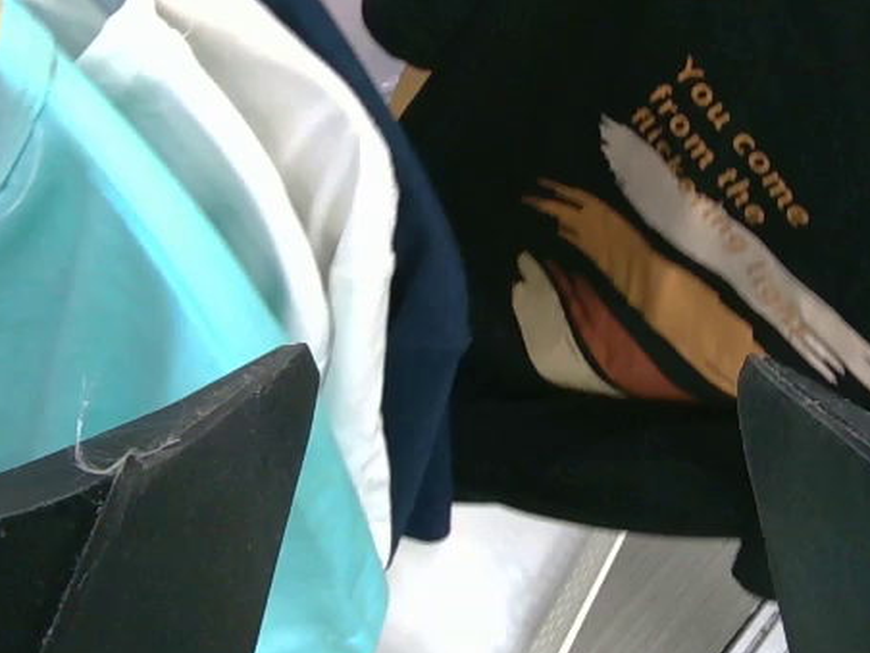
<question>Looking at this frame, how far are the fingertips from the teal t-shirt located at column 85, row 299 (inches)? Round it. Format: JSON</question>
<answer>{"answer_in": 7}</answer>
<question>Checking: how far is the shirt located at column 308, row 120 from my camera right now (inches)? Round it. Format: JSON</question>
<answer>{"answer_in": 10}</answer>
<question>Please tell me the depth of the navy garment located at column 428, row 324 as seen from the camera. In inches, please. Round it. Format: JSON</question>
<answer>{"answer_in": 13}</answer>
<question>is the navy garment on the gripper's right side
Format: JSON</question>
<answer>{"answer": false}</answer>
<question>In the direction the gripper is pointing, how far off is the black t-shirt located at column 711, row 135 (inches)? Round it. Format: JSON</question>
<answer>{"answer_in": 6}</answer>
<question>Does the ray from the fingers go within 2 in of the shirt located at column 308, row 120? Format: JSON</question>
<answer>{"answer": false}</answer>
<question>How far must I translate sideways so my jaws align with the black t-shirt located at column 711, row 135 (inches)? Round it. Format: JSON Positive means right.</question>
<answer>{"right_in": 3}</answer>
